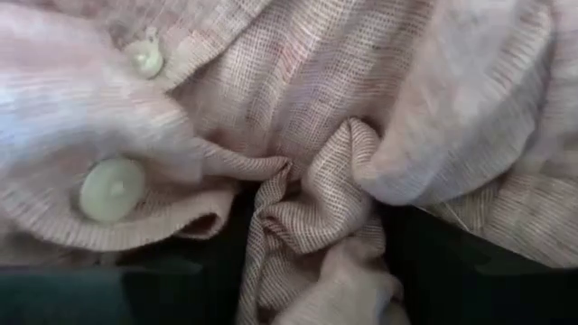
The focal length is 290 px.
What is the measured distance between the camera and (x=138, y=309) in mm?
39

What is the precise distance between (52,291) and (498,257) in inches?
3.06

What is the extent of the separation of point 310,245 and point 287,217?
11 millimetres

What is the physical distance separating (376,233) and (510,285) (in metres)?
0.051

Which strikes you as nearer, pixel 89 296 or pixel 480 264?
pixel 89 296

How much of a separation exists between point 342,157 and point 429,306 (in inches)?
1.87

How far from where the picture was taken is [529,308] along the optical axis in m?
0.047

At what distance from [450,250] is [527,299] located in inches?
0.75

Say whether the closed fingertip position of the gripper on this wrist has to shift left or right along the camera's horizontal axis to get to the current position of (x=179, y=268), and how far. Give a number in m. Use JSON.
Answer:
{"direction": "left", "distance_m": 0.031}

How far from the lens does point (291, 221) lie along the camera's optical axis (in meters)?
0.095

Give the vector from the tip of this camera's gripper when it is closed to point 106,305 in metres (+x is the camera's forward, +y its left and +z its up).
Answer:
(-0.072, 0.034, 0.000)

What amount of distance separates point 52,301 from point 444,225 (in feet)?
0.269

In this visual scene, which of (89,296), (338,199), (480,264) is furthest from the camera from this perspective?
(338,199)

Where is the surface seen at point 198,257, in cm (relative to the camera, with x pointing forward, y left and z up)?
(6.1, 1.9, -2.0)

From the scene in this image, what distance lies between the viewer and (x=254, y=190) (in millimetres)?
104

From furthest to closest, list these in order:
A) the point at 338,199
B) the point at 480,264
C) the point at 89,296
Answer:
the point at 338,199 → the point at 480,264 → the point at 89,296

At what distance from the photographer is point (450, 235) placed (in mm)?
71

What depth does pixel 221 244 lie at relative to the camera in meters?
0.071

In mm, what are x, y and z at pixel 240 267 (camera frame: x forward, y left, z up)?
(87, 14, -31)

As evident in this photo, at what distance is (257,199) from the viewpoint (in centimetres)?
10.0

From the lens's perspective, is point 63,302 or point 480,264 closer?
point 63,302

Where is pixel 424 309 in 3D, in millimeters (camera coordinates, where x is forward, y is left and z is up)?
(77, -36, -38)

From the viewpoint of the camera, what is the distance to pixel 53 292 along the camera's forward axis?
1.42 inches

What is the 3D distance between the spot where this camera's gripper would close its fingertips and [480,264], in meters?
0.058

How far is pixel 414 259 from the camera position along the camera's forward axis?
0.081 m
